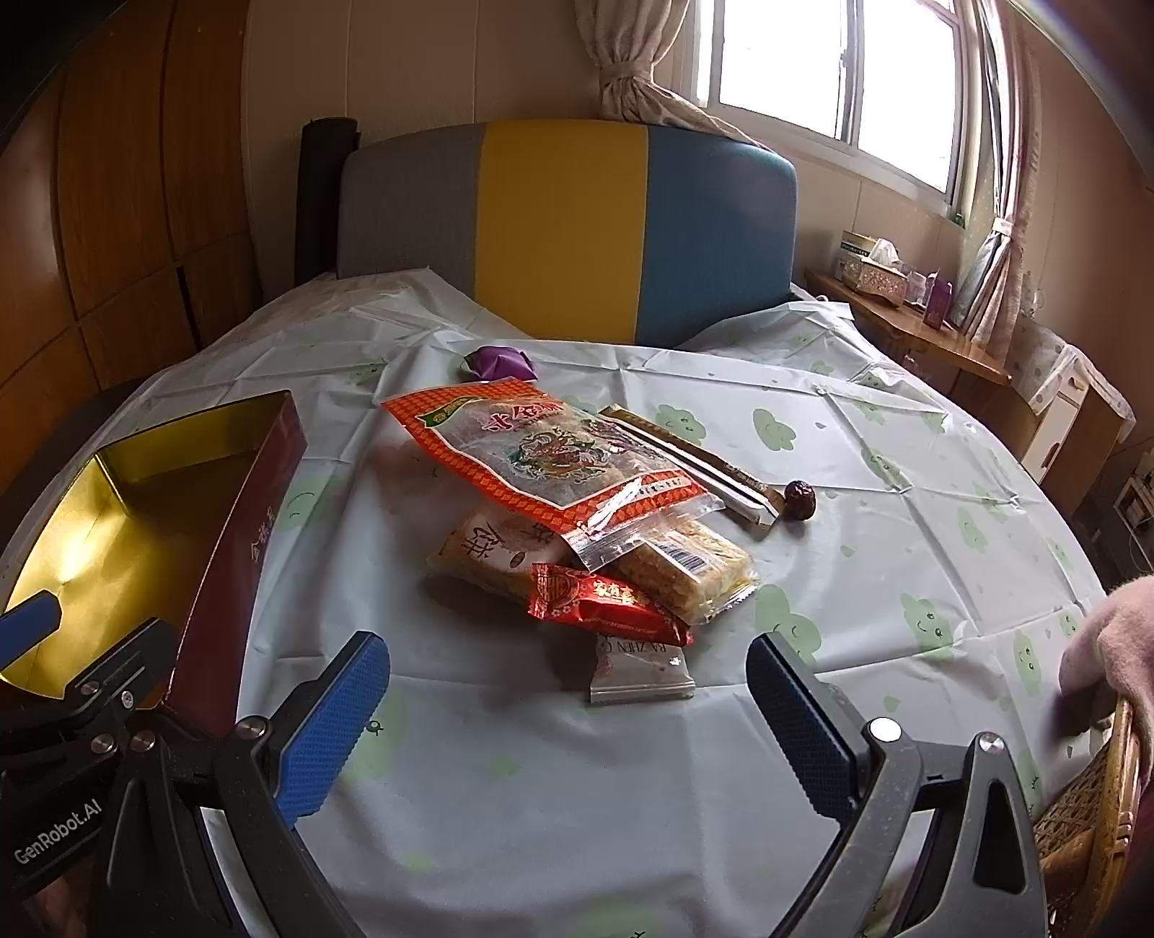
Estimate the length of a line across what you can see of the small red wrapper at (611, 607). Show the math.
Real size ≈ 2.7 cm
Endpoints: (605, 634), (618, 580)
Size in pixels = √((618 - 605)² + (634 - 580)²) = 56 px
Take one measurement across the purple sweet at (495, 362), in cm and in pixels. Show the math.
Real size ≈ 6.3 cm
Endpoints: (465, 363), (530, 362)
Size in pixels = √((530 - 465)² + (363 - 362)²) = 65 px
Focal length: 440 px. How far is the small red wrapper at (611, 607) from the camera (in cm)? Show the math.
Distance from the camera = focal length × real size / size in pixels = 440 × 2.7 / 56 = 21.2 cm
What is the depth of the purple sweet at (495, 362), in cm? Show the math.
Distance from the camera = focal length × real size / size in pixels = 440 × 6.3 / 65 = 42.6 cm
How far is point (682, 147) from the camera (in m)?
0.736
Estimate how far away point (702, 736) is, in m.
0.183
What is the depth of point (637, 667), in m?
0.201
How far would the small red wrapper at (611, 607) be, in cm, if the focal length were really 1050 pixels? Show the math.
Distance from the camera = focal length × real size / size in pixels = 1050 × 2.7 / 56 = 50.6 cm
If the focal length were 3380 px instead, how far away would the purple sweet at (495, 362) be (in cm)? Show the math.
Distance from the camera = focal length × real size / size in pixels = 3380 × 6.3 / 65 = 327.6 cm
